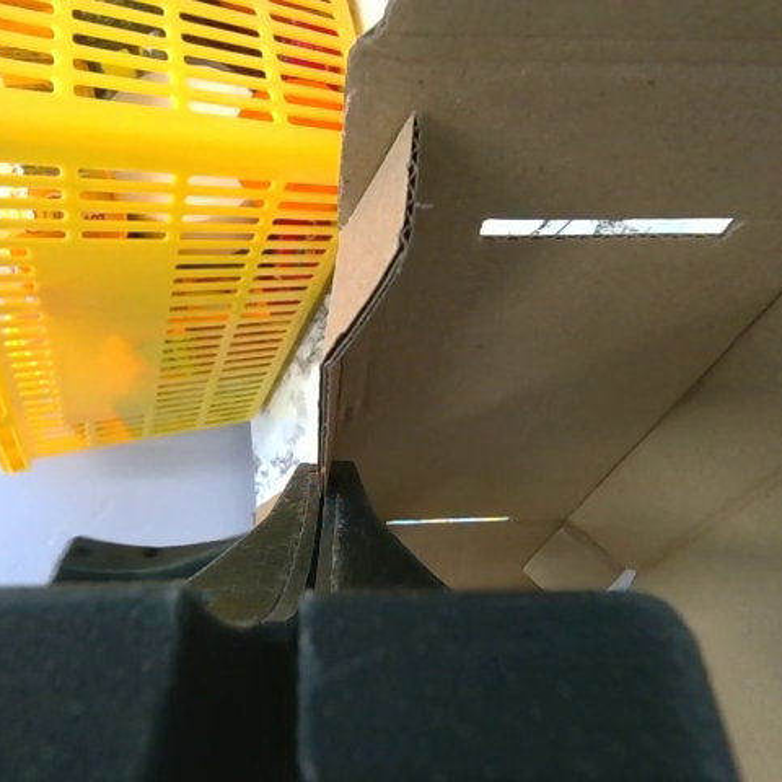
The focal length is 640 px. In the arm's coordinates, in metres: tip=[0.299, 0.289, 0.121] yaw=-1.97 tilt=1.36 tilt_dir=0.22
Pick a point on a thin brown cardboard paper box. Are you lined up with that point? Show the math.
Thin brown cardboard paper box: at (623, 390)
Where the gripper would land if it went straight down: (590, 467)
Gap right in the image ≈ 0.021 m
Gap up in the image ≈ 0.021 m
Image right, in the arm's axes = (cos(yaw), sin(yaw)) = (cos(-1.97), sin(-1.97)) = (-0.389, -0.921)
Image up, in the arm's axes = (-sin(yaw), cos(yaw)) = (0.921, -0.389)
Move = gap right × image right + gap up × image up = 0.021 × (-0.389, -0.921) + 0.021 × (0.921, -0.389) = (0.011, -0.028) m
Goal = tip + move = (0.299, 0.289) + (0.011, -0.028) = (0.310, 0.261) m
Length of the move = √(0.011² + (-0.028)²) = 0.030 m
Lined up (within 0.02 m)? 0.030 ≥ 0.02, so no
